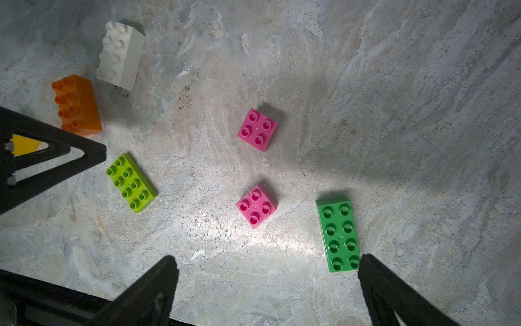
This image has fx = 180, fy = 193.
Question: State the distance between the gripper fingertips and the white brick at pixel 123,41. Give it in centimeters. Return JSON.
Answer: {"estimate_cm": 26.2}

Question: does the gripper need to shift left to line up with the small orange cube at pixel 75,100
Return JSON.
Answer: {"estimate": true}

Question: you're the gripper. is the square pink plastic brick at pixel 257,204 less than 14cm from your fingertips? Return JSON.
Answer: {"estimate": true}

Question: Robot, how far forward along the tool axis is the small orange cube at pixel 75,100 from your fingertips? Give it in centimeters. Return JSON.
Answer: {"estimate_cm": 16.0}

